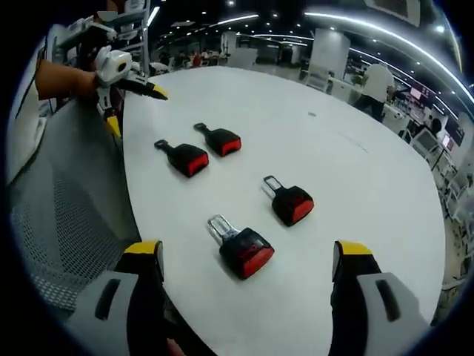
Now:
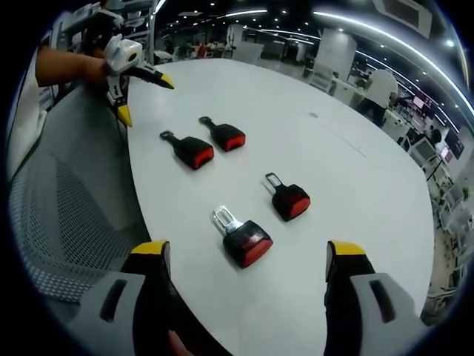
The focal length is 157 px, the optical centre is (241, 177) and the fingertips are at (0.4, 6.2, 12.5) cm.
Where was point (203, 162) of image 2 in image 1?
[198, 169]
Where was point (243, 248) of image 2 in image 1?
[241, 257]
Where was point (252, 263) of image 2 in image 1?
[252, 274]
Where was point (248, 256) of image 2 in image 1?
[247, 266]
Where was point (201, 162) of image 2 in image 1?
[196, 169]
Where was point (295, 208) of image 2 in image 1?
[298, 211]
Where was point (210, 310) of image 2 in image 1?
[208, 323]
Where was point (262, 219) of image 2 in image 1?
[262, 225]
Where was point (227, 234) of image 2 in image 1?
[224, 243]
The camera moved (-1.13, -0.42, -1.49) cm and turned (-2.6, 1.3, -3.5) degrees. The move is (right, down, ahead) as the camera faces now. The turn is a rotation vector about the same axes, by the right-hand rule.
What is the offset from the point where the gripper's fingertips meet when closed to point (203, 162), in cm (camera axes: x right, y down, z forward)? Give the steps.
Match in image 1: (198, 169)
Lens distortion: small
Corrected for the turn = (198, 169) rotated by (2.6, -1.3, 3.5) degrees = (195, 159)
Disparity in x = 195 - 203 = -8 px, too small to triangulate
Depth: about 28.6 cm
Right of the camera: about -7.2 cm
Down from the camera: about -2.7 cm
Offset = (right, down, depth) - fingertips = (-7.2, -2.7, 28.6) - (0.4, 6.2, 12.5) = (-7.6, -8.9, 16.1) cm
Would closing now pinch that exact spot? no
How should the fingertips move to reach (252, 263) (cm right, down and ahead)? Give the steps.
Match in image 1: (252, 274)
Lens distortion: too large to triangulate
Depth: about 18.2 cm
Right of the camera: about 1.4 cm
Down from the camera: about 11.2 cm
Offset = (right, down, depth) - fingertips = (1.4, 11.2, 18.2) - (0.4, 6.2, 12.5) = (1.0, 5.0, 5.7) cm
Would closing now pinch that exact spot? no
